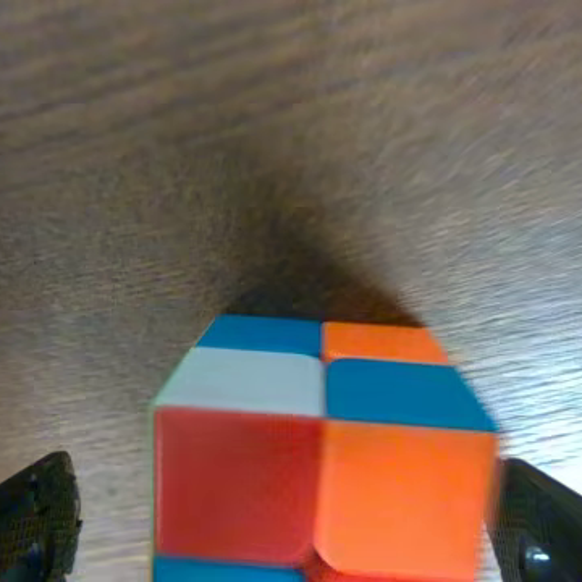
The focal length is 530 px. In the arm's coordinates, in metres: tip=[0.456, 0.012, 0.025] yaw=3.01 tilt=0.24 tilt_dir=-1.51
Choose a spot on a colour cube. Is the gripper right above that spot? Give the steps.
Colour cube: at (327, 430)
Where the gripper would land: (286, 481)
Gap right in the picture: about 0.007 m
Gap up in the picture: about 0.018 m
Picture right, in the arm's axes = (cos(yaw), sin(yaw)) = (cos(3.01), sin(3.01)) = (-0.991, 0.131)
Picture up, in the arm's axes = (-sin(yaw), cos(yaw)) = (-0.131, -0.991)
Move = gap right * picture right + gap up * picture up = 0.007 * (-0.991, 0.131) + 0.018 * (-0.131, -0.991) = (-0.009, -0.017) m
Goal = tip + move = (0.456, 0.012) + (-0.009, -0.017) = (0.447, -0.005) m
Distance to move = sqrt((-0.009)^2 + (-0.017)^2) = 0.019 m
Lined up (within 0.02 m)? 0.019 < 0.02, so yes
